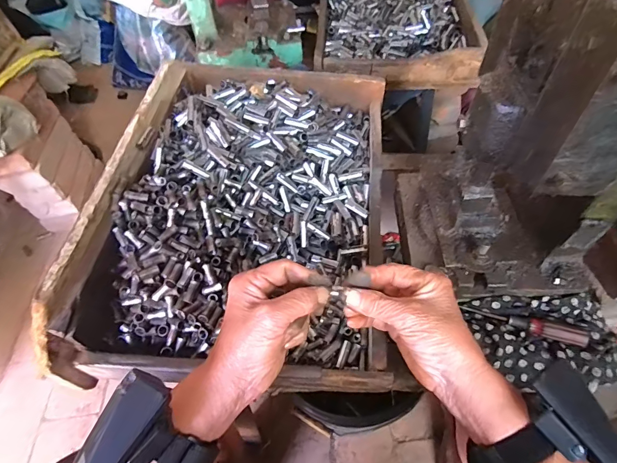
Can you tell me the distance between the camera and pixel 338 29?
82.0 cm

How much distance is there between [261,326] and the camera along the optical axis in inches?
11.33

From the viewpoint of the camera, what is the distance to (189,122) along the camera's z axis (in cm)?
55.0

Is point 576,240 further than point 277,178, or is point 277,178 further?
point 277,178

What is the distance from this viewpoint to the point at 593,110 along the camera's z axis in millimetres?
252

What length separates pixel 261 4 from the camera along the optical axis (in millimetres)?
803

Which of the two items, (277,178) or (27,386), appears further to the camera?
(27,386)

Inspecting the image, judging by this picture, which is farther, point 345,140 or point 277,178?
point 345,140

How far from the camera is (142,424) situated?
0.819 ft

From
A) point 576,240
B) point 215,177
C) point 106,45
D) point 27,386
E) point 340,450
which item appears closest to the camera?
point 576,240

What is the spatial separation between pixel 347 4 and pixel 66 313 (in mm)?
849

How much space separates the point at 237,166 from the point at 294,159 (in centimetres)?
8.4

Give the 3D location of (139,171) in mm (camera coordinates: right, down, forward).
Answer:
(-223, -80, 503)

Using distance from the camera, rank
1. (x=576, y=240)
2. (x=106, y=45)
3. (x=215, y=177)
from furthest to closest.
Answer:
(x=106, y=45) → (x=215, y=177) → (x=576, y=240)

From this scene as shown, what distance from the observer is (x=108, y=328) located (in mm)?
444

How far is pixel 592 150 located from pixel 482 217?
19.8 centimetres

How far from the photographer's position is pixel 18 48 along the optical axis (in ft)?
2.971

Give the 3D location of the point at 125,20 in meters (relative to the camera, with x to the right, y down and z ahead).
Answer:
(-0.649, -0.749, 1.347)

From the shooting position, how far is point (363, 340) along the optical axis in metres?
0.452

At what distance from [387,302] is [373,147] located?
1.122ft

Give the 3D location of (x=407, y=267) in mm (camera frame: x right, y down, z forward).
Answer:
(91, 33, 338)

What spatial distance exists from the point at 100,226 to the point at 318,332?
0.937 ft

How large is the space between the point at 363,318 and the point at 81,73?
1858 millimetres
